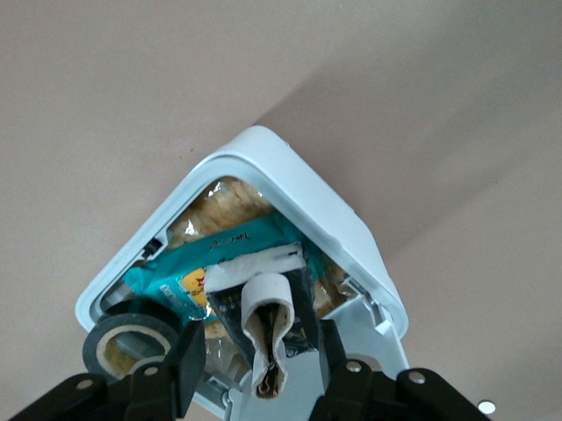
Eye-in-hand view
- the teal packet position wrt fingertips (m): left by 0.055, up by 0.015 and forward by 0.038
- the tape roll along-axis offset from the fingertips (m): 0.037
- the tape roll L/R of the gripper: left
